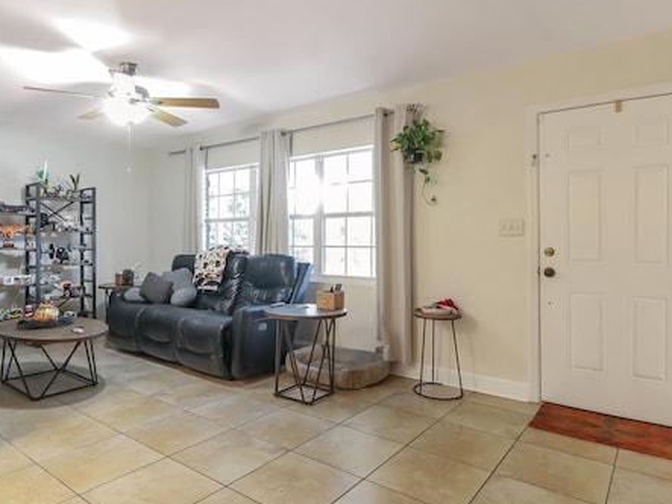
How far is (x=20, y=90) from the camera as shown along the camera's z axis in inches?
144

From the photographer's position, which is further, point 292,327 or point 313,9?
point 292,327

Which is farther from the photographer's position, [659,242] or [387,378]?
[387,378]

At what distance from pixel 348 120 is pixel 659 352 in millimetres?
2874

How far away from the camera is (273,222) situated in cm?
461

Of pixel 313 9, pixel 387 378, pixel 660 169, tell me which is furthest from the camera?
pixel 387 378

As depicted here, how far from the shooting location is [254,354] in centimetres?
379

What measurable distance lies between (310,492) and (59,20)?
283 centimetres

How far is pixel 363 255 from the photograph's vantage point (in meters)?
4.33

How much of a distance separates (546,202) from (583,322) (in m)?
0.84

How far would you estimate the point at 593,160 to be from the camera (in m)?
3.15

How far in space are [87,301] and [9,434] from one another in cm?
311

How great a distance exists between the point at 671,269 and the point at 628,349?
0.56m

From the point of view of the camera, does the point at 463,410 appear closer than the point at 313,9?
No

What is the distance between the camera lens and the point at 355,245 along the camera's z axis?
4.36 meters

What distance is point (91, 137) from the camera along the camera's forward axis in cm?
539

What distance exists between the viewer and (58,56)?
2.97m

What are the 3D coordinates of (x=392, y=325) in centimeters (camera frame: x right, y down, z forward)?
(46, 61, 395)

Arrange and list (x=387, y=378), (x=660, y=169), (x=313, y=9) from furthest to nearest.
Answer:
(x=387, y=378) → (x=660, y=169) → (x=313, y=9)

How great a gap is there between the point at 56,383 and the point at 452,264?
325cm

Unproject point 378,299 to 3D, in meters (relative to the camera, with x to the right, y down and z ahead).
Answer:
(0.35, 0.40, 3.98)

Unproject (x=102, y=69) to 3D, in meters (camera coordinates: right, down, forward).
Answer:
(-1.70, -1.33, 3.21)

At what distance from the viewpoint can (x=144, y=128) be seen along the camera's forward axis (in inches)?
199
